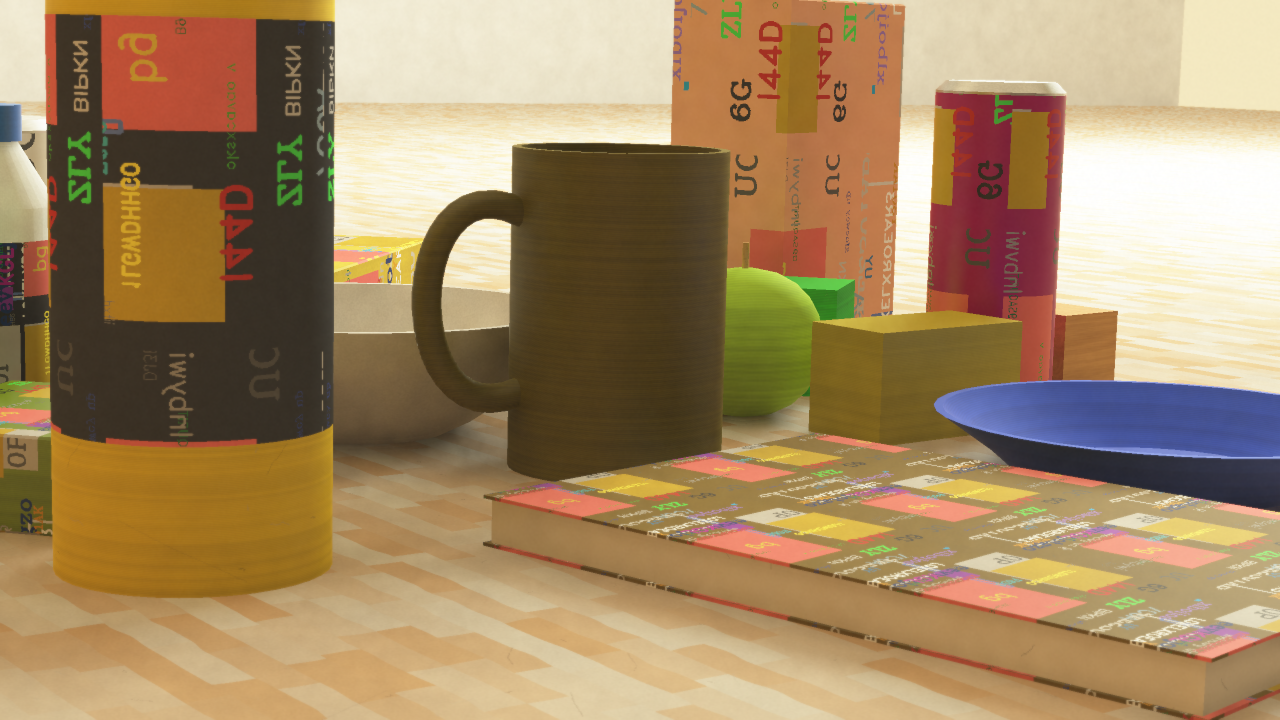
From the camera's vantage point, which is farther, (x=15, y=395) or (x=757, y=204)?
(x=757, y=204)

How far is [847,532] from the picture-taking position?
0.602m

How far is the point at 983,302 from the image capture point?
0.888 m

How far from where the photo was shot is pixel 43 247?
792 millimetres

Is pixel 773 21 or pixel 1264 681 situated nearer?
pixel 1264 681

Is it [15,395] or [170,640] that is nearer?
[170,640]

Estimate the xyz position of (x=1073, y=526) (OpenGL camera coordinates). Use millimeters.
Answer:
(122, -47, -616)

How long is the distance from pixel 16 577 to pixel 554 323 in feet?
0.684

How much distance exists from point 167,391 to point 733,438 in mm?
304

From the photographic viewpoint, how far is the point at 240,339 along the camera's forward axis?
0.569 metres

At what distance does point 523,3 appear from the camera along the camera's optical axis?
16.283ft

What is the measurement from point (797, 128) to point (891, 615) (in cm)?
45.7

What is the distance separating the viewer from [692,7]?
0.988 metres

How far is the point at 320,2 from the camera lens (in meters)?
0.578

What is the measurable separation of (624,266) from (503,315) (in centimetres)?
15.9

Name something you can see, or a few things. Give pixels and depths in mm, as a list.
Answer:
- block (904, 372): 818 mm
- can (998, 207): 881 mm

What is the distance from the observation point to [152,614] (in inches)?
21.94

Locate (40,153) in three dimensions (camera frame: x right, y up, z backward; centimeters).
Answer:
(-23.7, 8.2, -87.0)
